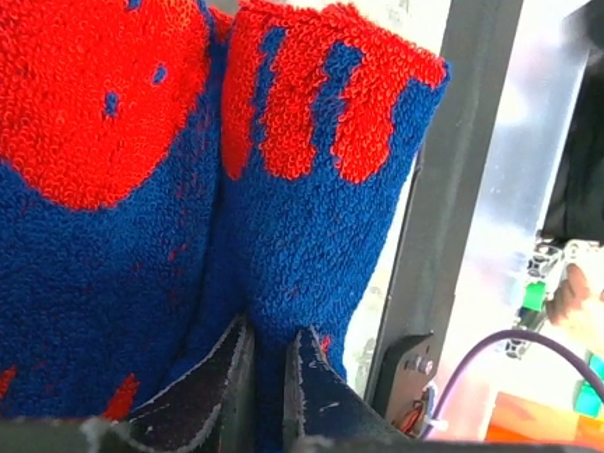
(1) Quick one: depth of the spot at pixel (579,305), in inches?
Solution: 32.5 inches.
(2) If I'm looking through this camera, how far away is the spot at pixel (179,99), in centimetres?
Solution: 12.4 centimetres.
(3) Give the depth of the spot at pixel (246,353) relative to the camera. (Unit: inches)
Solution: 4.5 inches.
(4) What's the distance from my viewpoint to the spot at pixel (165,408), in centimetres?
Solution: 8.3 centimetres.
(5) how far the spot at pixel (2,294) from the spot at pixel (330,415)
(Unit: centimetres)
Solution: 6.4 centimetres.
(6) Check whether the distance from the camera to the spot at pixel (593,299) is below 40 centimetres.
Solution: No.
